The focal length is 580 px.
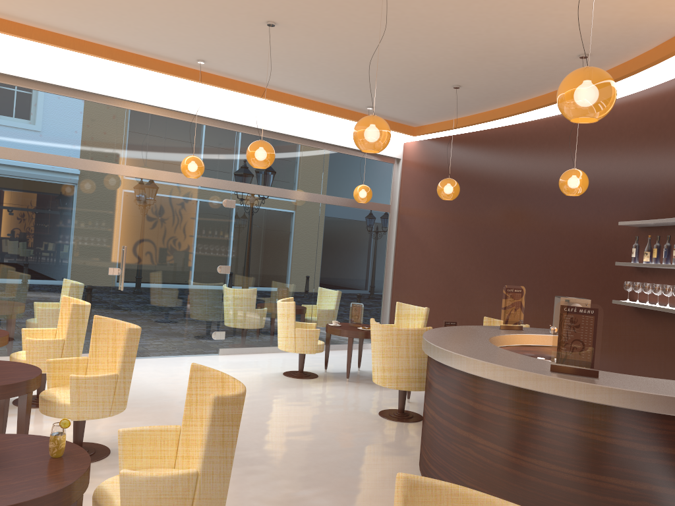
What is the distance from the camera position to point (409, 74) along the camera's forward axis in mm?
7370

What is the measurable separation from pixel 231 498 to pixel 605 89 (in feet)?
11.0

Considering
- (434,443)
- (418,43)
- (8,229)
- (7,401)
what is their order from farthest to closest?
1. (8,229)
2. (418,43)
3. (7,401)
4. (434,443)

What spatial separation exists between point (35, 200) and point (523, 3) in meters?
6.01

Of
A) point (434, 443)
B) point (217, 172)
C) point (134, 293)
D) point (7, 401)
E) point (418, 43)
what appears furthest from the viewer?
point (217, 172)

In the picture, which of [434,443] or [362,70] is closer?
[434,443]

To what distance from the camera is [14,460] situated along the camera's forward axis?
2.54 m

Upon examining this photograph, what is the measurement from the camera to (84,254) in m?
7.65

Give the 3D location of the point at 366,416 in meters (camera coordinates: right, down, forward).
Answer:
(0.30, 1.72, 6.15)

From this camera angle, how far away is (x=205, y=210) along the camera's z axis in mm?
8615

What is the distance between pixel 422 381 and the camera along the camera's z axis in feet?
19.5

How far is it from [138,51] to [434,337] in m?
5.33

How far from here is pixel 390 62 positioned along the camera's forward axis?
22.8ft

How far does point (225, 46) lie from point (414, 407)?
4732mm

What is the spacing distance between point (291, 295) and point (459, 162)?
351 cm

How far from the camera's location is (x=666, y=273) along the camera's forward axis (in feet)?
19.8

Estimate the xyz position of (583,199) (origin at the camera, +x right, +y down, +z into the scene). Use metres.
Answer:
(3.12, -0.67, 7.43)

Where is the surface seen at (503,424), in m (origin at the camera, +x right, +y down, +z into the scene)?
(0.99, 1.02, 3.48)

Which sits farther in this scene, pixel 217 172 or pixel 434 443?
pixel 217 172

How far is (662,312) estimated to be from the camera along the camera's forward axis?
6.04 meters

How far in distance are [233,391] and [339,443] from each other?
2.48 meters

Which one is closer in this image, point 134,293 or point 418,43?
point 418,43

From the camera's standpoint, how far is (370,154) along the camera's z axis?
1038 cm
